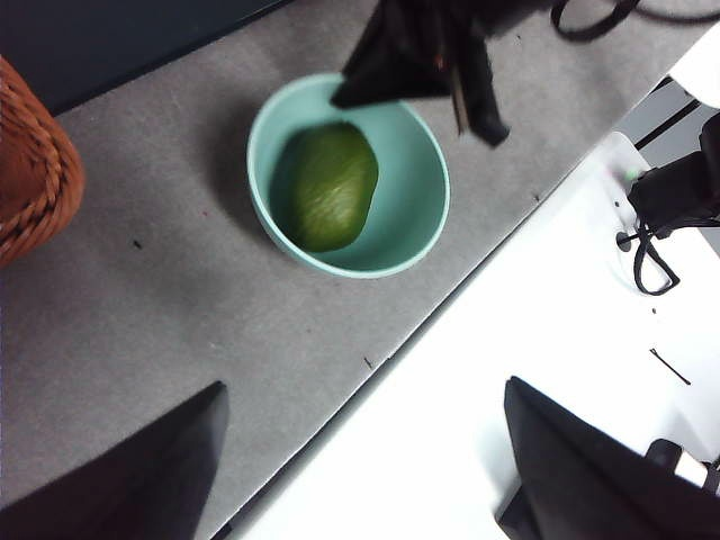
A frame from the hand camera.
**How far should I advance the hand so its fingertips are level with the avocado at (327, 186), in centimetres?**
19.0

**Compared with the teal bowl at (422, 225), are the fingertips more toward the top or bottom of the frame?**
bottom

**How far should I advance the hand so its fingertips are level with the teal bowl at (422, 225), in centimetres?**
20.9

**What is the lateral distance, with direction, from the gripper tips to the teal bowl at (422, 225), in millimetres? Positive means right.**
+33

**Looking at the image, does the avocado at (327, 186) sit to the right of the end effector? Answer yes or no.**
no

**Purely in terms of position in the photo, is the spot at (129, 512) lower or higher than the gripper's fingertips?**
lower

